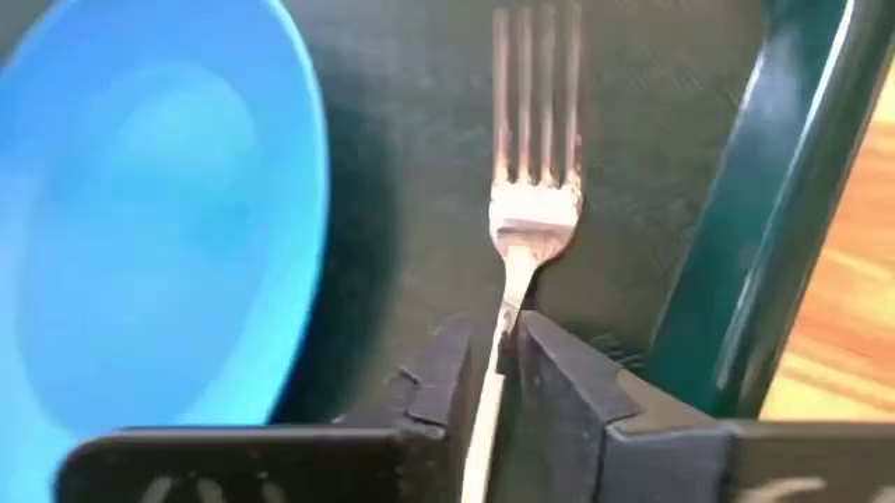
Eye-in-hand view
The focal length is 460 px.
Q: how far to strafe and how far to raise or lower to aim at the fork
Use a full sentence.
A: Aligning the claw with the fork in the end effector's frame takes 1.2 cm right and 2.3 cm up.
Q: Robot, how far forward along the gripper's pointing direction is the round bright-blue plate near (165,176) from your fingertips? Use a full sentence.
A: Counting only the direction the gripper points, the round bright-blue plate is ahead of the jaw tips by 10.1 cm.
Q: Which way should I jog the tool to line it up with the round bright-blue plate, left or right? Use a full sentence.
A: To center on the round bright-blue plate, the arm must translate left.
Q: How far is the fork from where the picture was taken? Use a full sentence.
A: The distance from the camera to the fork is 13.1 cm.
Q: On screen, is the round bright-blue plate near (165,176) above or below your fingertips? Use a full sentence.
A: The round bright-blue plate near (165,176) appears above the fingertips in the photo.
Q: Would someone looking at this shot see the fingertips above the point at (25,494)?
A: Yes.
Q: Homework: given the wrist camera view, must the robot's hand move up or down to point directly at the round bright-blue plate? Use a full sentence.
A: In the wrist camera frame, the gripper points at the round bright-blue plate by going up.
